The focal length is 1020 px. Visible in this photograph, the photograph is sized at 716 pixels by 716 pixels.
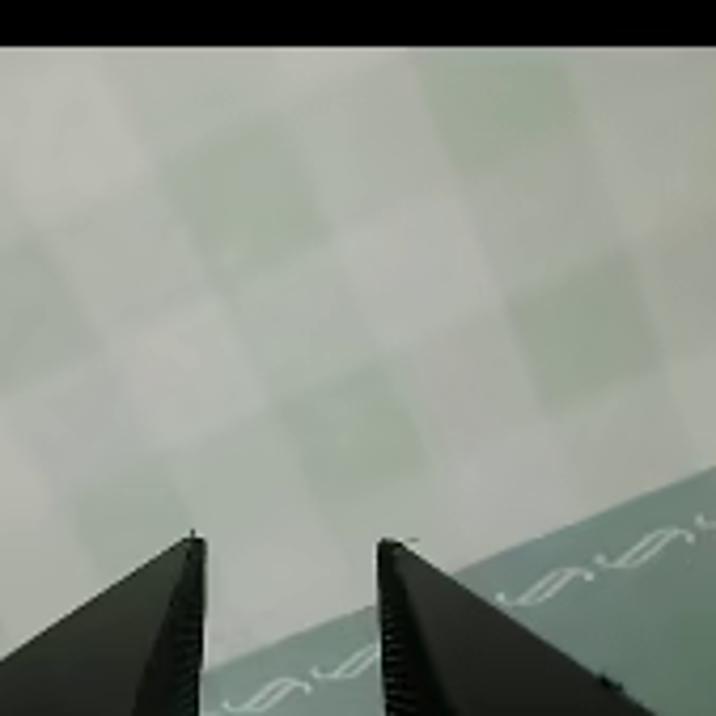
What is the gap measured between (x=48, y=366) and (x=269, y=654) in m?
0.128

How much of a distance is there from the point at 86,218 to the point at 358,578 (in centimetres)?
15.0

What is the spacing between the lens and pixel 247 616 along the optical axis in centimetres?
35.2

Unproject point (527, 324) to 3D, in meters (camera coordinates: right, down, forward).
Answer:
(0.053, -0.010, 0.322)

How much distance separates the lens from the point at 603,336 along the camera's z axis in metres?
0.325

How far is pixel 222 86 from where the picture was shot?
11.66 inches

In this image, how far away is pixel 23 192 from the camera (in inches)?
11.95

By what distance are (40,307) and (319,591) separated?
0.134m

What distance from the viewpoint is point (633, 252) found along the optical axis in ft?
1.039

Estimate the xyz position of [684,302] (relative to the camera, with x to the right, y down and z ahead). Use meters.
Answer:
(0.101, -0.017, 0.322)

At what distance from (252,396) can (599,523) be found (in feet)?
0.409

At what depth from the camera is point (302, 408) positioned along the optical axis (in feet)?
1.078

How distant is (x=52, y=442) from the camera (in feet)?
1.081

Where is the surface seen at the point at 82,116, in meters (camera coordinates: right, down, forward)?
(-0.080, -0.070, 0.297)

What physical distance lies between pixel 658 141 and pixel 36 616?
0.257 m

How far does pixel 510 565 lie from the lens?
0.348 m

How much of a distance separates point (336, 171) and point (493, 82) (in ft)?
0.168

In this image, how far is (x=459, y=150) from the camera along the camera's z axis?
30.5 cm
